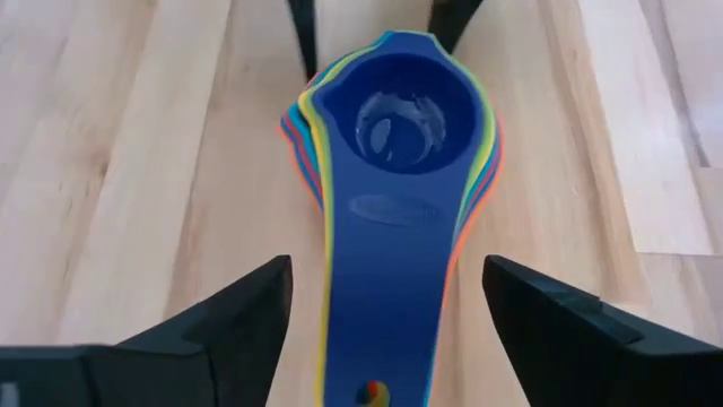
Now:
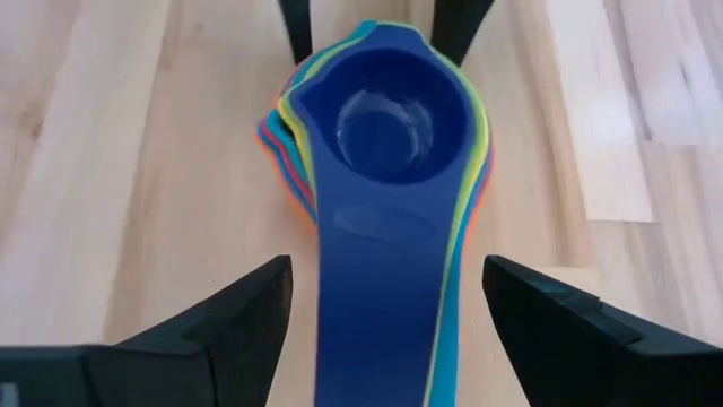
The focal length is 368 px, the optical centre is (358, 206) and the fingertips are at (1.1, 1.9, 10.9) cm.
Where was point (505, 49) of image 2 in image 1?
[544, 78]
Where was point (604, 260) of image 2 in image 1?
[656, 295]
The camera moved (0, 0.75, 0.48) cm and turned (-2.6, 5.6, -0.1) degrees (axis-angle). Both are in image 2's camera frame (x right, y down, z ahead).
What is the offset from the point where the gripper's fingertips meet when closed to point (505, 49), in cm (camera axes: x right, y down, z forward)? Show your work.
Match in image 1: (544, 78)
Lens distortion: small, but the parallax is too slight for a reliable depth
Depth by eye ≈ 22.7 cm
Right of the camera = (x - centre x) * depth / focal length = (505 - 358) * 22.7 / 368 = 9.1 cm
Down from the camera = (y - centre y) * depth / focal length = (49 - 206) * 22.7 / 368 = -9.7 cm
Offset = (right, down, depth) - fingertips = (9.1, -9.7, 22.7) - (1.1, 1.9, 10.9) = (8.0, -11.6, 11.8) cm
If I closed now, would that point be between the fingertips? no
